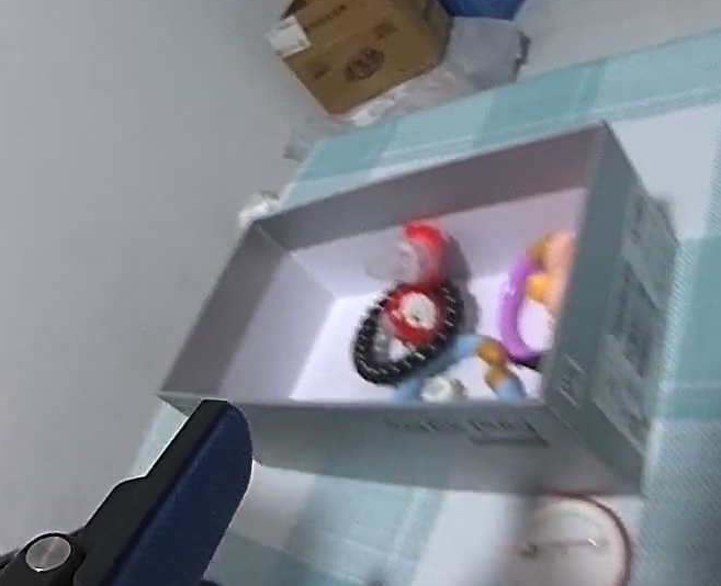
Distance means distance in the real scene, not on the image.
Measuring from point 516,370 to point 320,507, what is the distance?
9.5 centimetres

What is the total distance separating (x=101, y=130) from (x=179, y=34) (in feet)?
0.755

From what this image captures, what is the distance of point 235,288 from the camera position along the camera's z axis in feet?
0.981

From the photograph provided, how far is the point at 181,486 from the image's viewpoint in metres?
0.092

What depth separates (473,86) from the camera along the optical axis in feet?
3.654

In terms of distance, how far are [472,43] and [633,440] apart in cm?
110.1

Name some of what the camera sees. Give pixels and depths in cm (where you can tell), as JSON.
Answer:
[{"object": "red figure charm", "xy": [426, 254], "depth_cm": 25.6}, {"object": "black bead bracelet", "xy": [382, 336]}, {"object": "blue ring", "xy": [464, 369]}, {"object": "grey open box", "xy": [448, 429], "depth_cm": 17.3}]

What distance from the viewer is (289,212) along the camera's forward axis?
0.961 feet

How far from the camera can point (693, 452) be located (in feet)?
0.560

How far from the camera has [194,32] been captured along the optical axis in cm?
113.8

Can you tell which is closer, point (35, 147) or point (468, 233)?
point (468, 233)

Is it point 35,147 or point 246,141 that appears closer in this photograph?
point 35,147

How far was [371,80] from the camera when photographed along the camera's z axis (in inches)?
46.11

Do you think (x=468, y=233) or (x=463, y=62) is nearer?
(x=468, y=233)

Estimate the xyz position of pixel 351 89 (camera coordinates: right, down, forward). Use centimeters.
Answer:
(-2.3, -36.6, 119.6)

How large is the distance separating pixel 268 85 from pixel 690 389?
1180 millimetres

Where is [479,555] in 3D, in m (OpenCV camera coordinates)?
(0.034, 0.083, 0.199)

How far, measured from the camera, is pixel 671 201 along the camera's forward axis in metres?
0.232
